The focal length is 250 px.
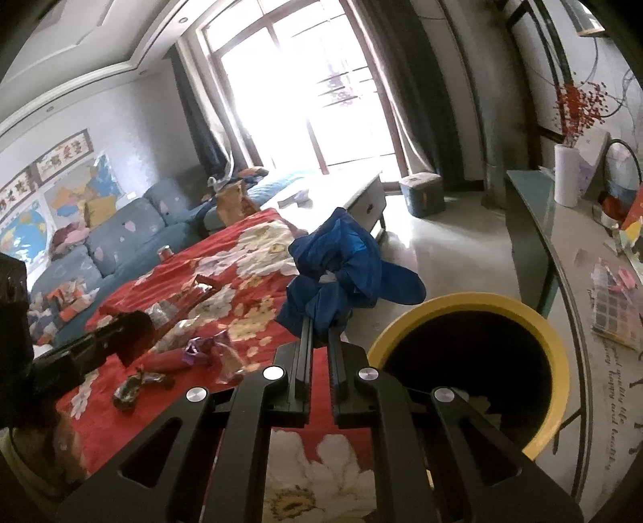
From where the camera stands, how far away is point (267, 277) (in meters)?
0.40

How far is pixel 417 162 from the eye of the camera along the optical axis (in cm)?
167.6

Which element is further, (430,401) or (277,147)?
(277,147)

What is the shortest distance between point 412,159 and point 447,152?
0.29 m

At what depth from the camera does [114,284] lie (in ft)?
4.91

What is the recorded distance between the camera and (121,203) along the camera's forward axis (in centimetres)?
216.1

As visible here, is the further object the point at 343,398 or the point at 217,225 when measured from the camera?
the point at 217,225

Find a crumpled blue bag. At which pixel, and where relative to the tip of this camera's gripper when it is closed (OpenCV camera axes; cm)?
(346,262), offset (1.2, -3.8, -0.4)

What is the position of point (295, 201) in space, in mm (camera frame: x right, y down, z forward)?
(-138, -348, 1339)

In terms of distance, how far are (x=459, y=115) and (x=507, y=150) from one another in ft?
1.57

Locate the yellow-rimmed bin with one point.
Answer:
(559, 354)

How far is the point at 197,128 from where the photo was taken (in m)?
2.21

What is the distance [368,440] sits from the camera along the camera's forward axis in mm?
168

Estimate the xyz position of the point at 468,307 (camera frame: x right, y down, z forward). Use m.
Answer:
(0.213, 0.062, 0.304)

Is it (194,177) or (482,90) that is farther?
(194,177)

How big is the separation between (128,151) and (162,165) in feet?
1.79

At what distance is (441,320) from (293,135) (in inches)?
98.60

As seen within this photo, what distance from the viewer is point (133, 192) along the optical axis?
229.1 cm

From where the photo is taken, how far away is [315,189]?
4.629 feet
